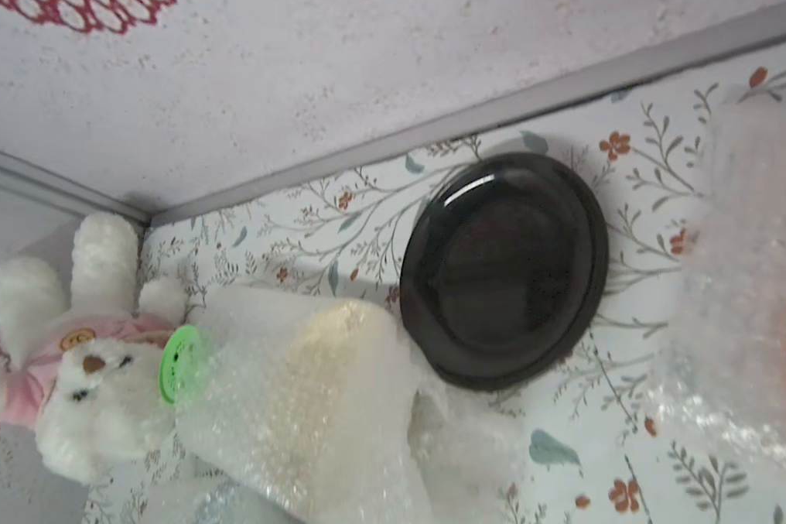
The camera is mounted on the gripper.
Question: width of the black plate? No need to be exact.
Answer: 15 centimeters

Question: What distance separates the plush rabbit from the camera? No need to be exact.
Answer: 47 centimeters

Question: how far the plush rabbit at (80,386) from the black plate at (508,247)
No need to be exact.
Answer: 40 centimeters

